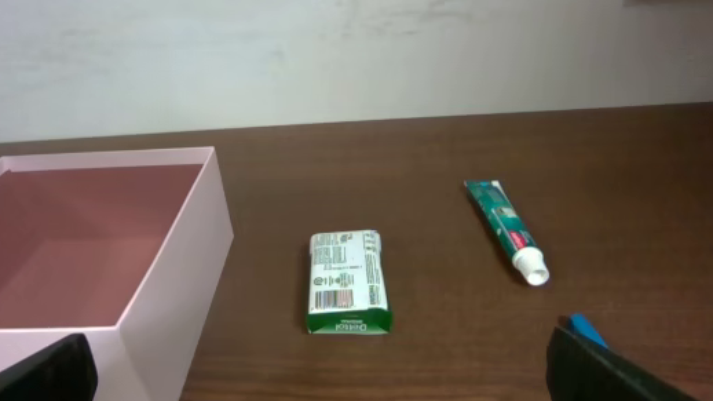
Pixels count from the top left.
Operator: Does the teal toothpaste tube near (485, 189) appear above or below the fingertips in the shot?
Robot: above
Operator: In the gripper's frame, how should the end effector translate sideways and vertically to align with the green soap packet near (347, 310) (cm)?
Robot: right by 2.4 and down by 11.9
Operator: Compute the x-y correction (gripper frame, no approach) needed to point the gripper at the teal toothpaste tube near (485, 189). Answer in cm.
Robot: right by 16.4 and down by 9.9
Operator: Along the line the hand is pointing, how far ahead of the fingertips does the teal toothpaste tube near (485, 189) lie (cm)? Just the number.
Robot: 31.3
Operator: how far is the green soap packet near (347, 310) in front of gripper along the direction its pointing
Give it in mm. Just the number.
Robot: 161
